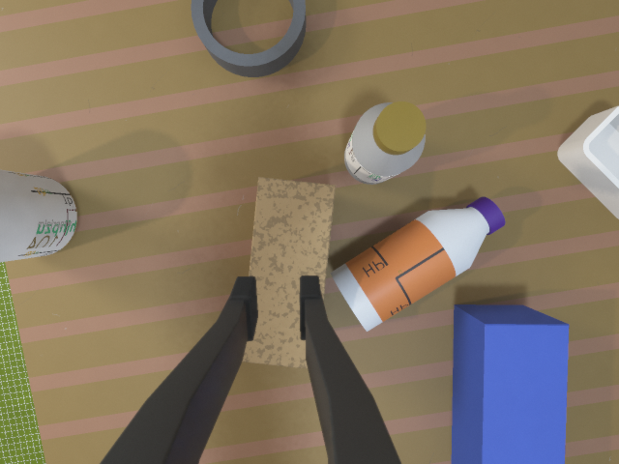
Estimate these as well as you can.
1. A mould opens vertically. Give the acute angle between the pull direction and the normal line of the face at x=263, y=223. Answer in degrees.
0
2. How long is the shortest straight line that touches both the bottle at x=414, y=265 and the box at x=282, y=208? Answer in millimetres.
6
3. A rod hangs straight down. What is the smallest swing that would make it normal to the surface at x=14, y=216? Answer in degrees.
90
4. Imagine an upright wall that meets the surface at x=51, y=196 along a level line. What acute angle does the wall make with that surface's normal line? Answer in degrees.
90
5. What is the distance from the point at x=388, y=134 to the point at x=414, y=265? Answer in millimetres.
106
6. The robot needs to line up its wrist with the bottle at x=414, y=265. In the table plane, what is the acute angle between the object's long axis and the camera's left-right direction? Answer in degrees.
33
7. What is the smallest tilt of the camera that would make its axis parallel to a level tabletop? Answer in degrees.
88
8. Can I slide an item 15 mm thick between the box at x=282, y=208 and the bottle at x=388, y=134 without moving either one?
Yes
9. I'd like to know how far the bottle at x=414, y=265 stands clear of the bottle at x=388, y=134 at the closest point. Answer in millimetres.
40
